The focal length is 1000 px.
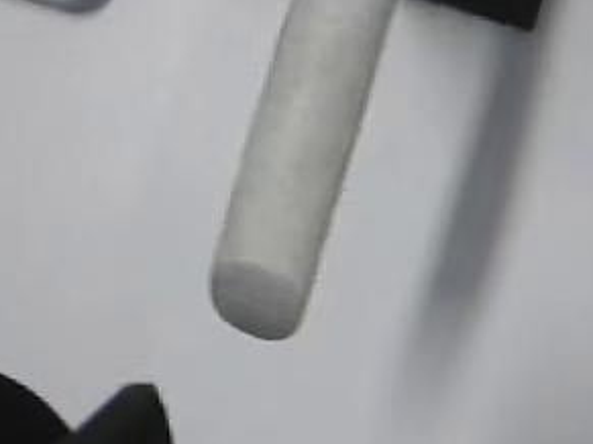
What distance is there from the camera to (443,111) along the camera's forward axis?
32.3cm

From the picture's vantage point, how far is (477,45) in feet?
1.055

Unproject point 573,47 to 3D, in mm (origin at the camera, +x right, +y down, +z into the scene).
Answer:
(89, -56, 317)

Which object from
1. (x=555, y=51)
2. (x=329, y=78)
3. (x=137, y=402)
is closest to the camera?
(x=137, y=402)

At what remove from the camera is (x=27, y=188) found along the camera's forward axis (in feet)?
1.125

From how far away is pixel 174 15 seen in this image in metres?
0.336

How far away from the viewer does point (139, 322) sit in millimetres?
338

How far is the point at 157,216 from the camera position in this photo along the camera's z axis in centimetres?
33.7

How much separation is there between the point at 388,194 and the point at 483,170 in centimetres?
3.2

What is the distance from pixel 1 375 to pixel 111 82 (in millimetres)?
104

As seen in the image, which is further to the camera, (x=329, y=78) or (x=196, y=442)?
(x=196, y=442)

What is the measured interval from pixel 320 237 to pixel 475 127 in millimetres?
149

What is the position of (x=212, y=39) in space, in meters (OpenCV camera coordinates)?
(-0.027, -0.059, 0.334)

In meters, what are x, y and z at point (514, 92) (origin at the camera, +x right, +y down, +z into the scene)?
(0.071, -0.042, 0.320)

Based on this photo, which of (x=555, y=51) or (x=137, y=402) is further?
(x=555, y=51)

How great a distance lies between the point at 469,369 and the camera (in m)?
0.323

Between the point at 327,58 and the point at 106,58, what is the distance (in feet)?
0.560

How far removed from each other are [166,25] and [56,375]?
0.397 feet

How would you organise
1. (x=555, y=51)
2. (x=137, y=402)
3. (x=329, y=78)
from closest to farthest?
(x=137, y=402) < (x=329, y=78) < (x=555, y=51)

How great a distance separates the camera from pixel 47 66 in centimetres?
34.1

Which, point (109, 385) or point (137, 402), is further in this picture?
point (109, 385)

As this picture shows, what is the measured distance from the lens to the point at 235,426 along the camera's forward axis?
1.098 feet

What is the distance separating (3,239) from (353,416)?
0.129m
